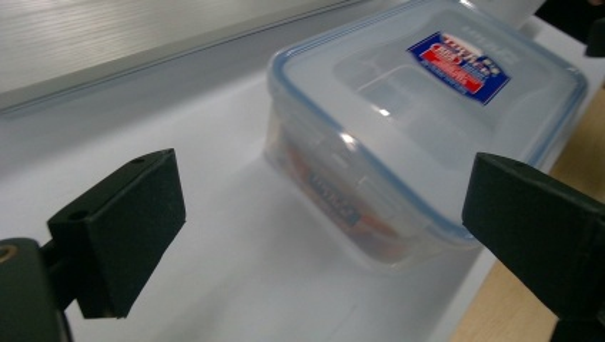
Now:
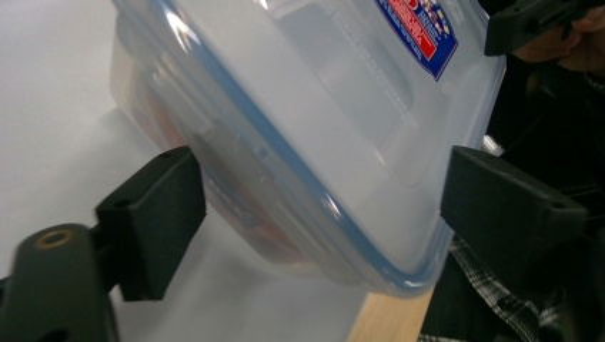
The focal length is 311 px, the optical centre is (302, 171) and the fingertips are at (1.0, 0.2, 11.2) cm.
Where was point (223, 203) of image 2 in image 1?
[333, 209]
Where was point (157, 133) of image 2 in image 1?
[292, 170]
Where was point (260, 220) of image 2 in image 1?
[359, 213]
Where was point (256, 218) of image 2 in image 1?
[355, 213]
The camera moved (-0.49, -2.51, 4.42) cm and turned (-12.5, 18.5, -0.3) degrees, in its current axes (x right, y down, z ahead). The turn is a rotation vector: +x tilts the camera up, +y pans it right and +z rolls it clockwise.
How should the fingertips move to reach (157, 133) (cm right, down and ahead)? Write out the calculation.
Same point in image 1: (292, 170)
Lens distortion: small
Without the rotation = (292, 170) rotated by (12.5, -18.5, 0.3) degrees = (185, 98)
Disparity in y = 98 − 133 = -35 px
Pixels from centre = 98 − 171 = -73 px
Depth = (focal length × move down − pixels from centre × move ahead) / disparity = (311 × (-2.51) − (-73) × 4.42) / (-35) = (-780.61 − (-322.66)) / (-35) = -457.95 / (-35) = 13.1 cm
Right of the camera = (x − centre x) × depth / focal length = (157 − 302) × 13.1 / 311 = -6.1 cm
Down from the camera = (y − centre y) × depth / focal length = (133 − 171) × 13.1 / 311 = -1.6 cm
From the fingertips = (right, down, depth) − fingertips = (-6.1, -1.6, 13.1) − (1.0, 0.2, 11.2) = (-7.1, -1.8, 1.9) cm
Would the fingertips close on that exact spot? no
